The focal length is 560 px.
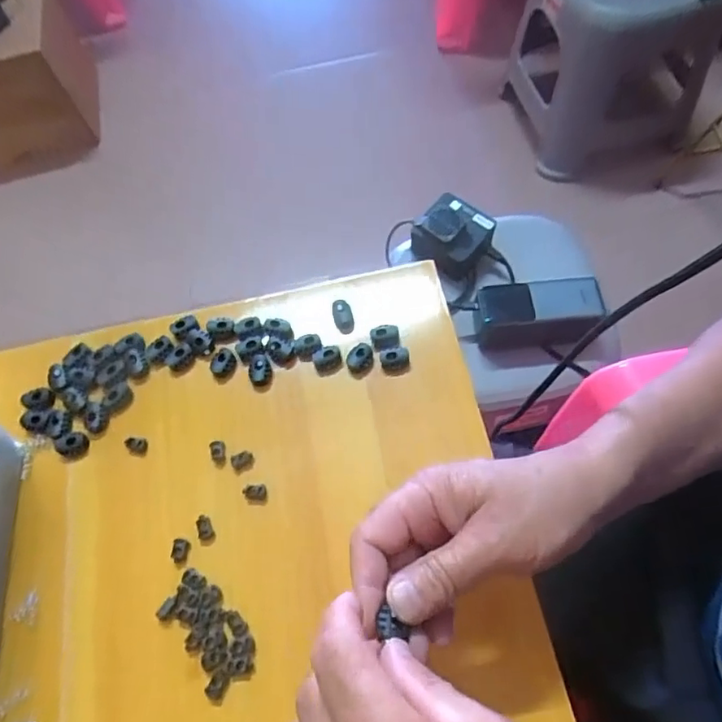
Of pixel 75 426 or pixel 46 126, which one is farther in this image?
pixel 46 126

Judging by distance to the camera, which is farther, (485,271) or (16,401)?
(485,271)

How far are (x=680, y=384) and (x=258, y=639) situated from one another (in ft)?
0.982

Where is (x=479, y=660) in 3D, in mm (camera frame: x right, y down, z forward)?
(71, 180, 337)

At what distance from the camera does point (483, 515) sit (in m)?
0.266

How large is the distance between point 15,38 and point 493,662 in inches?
52.98

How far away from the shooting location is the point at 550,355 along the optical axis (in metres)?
0.631

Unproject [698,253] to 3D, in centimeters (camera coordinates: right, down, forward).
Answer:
(68.1, -21.8, 113.5)

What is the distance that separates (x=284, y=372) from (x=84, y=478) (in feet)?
0.524

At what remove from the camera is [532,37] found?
1.087 meters

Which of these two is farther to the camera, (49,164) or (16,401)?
(49,164)

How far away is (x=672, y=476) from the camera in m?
0.310

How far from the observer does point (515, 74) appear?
1.108 m

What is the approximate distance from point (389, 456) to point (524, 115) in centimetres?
101.3

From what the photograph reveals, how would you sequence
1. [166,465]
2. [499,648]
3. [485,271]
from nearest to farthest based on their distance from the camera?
[499,648]
[166,465]
[485,271]

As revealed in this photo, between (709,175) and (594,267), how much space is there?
0.826ft

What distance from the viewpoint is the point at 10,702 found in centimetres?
34.2

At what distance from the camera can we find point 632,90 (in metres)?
1.007

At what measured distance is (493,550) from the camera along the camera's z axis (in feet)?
0.844

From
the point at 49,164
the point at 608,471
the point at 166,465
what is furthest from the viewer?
the point at 49,164

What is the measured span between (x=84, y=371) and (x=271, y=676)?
25.8cm

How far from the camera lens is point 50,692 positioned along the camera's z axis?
0.344 m

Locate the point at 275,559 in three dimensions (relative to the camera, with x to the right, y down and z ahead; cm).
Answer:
(-5.8, 13.6, 38.3)
